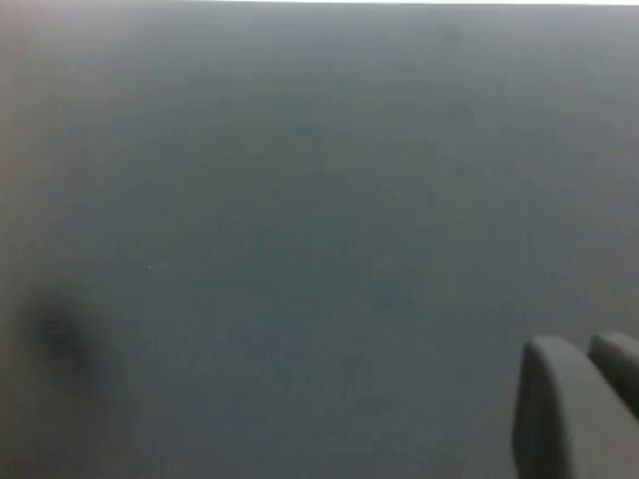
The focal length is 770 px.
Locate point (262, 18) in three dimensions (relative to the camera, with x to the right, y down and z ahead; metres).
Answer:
(-0.045, -0.174, 0.612)

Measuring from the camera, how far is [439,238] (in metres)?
0.42

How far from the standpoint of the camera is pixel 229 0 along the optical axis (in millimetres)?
639

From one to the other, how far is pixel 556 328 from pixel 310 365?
118 millimetres

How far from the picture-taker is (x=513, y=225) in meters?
0.43

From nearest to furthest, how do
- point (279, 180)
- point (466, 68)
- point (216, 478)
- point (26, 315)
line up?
point (216, 478) < point (26, 315) < point (279, 180) < point (466, 68)

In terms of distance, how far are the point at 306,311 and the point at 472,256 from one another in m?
0.10

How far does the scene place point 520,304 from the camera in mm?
383

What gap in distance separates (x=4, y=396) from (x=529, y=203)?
0.29m

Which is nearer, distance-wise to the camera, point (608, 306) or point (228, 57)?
point (608, 306)

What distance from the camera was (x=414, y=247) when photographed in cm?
41.2

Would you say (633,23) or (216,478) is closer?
(216,478)

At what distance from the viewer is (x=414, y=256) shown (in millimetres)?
407

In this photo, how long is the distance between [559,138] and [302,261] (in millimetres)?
198

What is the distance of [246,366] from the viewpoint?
13.55 inches

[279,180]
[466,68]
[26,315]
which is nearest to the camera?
[26,315]

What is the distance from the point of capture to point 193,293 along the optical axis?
0.38 m

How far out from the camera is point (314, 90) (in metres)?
0.53

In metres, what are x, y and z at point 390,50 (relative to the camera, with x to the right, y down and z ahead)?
(0.052, -0.139, 0.576)

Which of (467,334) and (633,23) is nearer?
(467,334)

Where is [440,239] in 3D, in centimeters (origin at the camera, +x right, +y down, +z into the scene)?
(6.4, 0.0, 41.7)

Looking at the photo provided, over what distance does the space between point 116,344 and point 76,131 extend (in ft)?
0.61

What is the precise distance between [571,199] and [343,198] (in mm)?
128
